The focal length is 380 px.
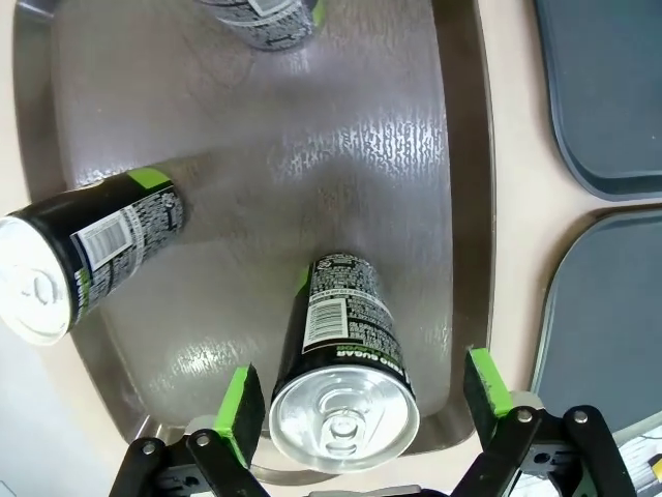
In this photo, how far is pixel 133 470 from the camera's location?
3.05 inches

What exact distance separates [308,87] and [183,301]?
0.511 ft

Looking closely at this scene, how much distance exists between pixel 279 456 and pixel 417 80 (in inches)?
11.29

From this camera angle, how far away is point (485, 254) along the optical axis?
0.664 feet

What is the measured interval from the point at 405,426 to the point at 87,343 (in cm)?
23.5

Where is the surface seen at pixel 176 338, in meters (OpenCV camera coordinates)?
(-0.109, 0.060, 0.245)

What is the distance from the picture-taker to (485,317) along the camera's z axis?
0.700 ft

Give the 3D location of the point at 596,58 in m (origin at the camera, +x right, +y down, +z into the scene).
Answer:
(0.173, -0.127, 0.176)

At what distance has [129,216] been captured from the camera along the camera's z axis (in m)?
0.150

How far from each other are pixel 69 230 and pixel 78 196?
2.6 cm

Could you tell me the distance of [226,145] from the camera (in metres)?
0.201

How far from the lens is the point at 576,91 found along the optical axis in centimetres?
18.5

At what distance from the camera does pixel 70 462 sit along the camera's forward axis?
0.328m

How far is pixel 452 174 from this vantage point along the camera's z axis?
0.672 feet

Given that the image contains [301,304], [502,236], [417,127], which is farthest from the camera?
[502,236]

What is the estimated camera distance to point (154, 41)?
0.180 meters

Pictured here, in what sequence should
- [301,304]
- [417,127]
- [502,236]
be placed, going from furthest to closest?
1. [502,236]
2. [417,127]
3. [301,304]

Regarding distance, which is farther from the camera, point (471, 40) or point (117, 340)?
point (117, 340)

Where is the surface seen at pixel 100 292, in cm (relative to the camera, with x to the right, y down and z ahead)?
(-9.1, 1.6, 12.9)

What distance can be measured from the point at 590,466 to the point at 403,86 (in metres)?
0.191

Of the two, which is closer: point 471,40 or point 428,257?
point 471,40

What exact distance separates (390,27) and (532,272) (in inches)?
7.02

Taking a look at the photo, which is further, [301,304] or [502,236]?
[502,236]
